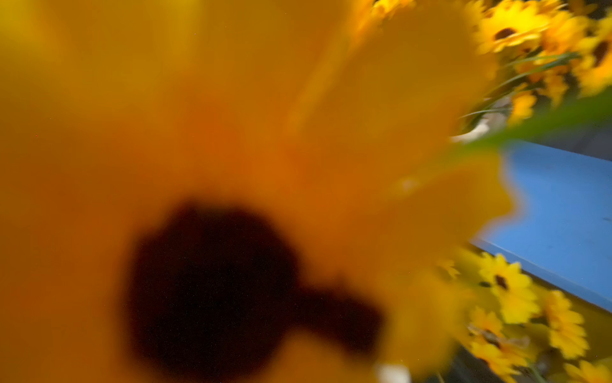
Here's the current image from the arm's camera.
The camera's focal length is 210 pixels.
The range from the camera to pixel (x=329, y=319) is 2.8 inches.
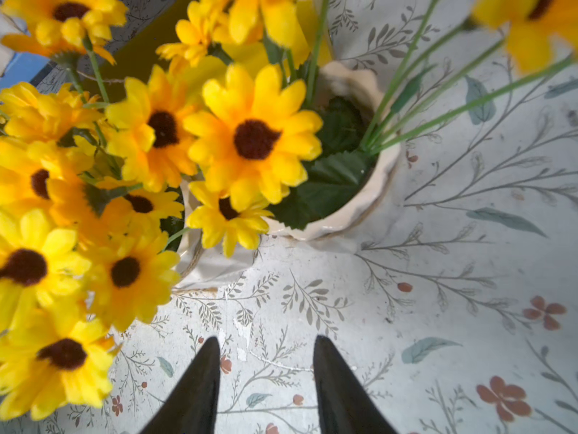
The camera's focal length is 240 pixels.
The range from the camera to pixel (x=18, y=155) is 3.2 inches.
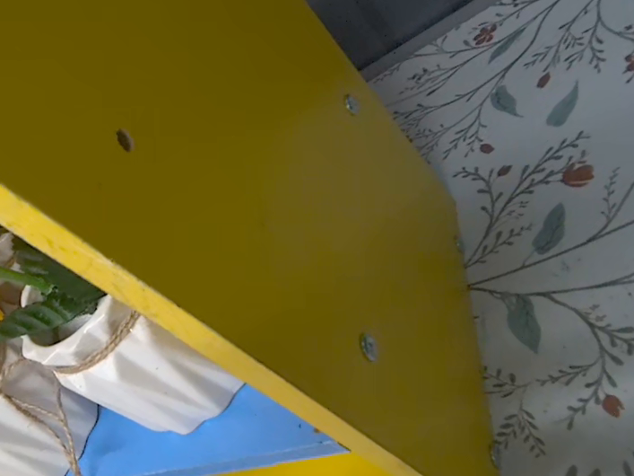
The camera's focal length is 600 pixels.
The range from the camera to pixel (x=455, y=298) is 14.8 inches.
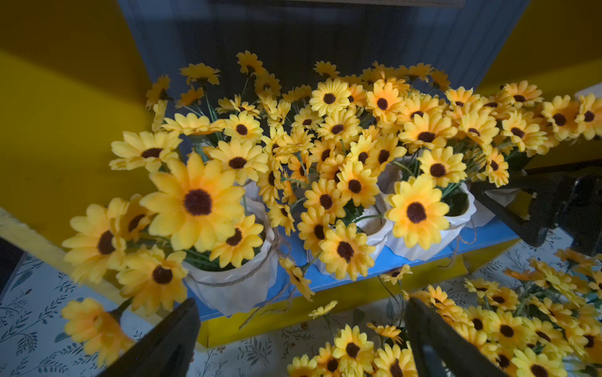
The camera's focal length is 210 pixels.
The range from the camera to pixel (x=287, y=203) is 8.9 inches.
